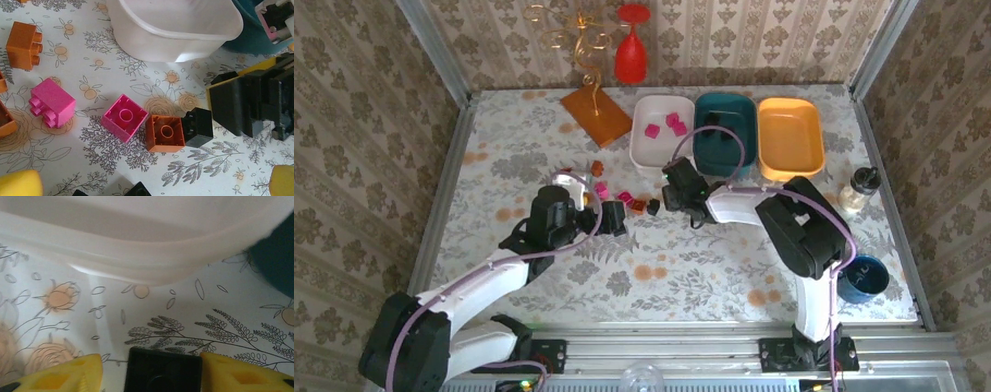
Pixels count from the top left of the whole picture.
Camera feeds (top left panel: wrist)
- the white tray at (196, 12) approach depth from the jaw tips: 308 mm
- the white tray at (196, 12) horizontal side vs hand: right
